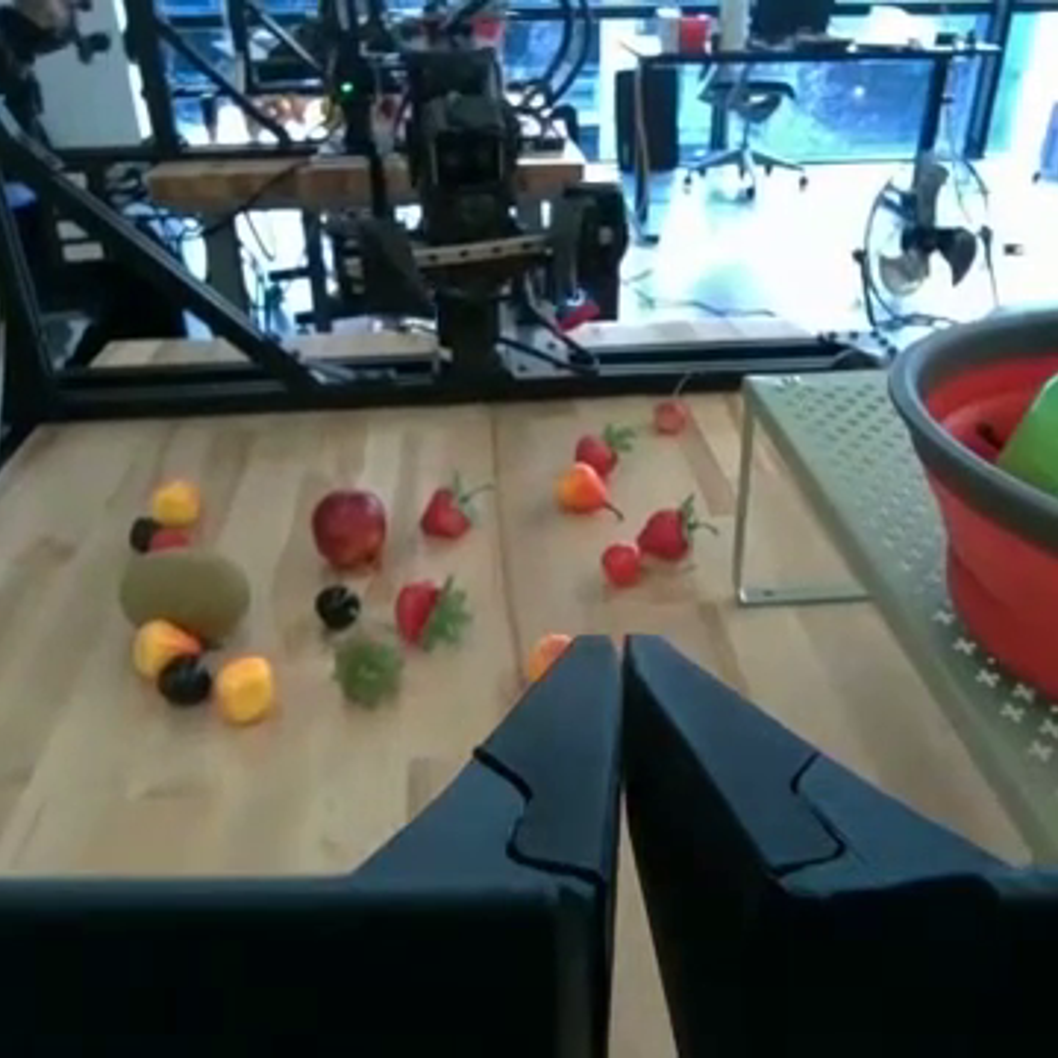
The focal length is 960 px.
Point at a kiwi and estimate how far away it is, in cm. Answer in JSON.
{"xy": [183, 586], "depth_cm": 51.4}
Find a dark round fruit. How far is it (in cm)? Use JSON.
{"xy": [339, 603], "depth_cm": 53.4}
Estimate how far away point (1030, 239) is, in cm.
359.4
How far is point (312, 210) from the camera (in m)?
1.689
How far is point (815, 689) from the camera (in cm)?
49.5
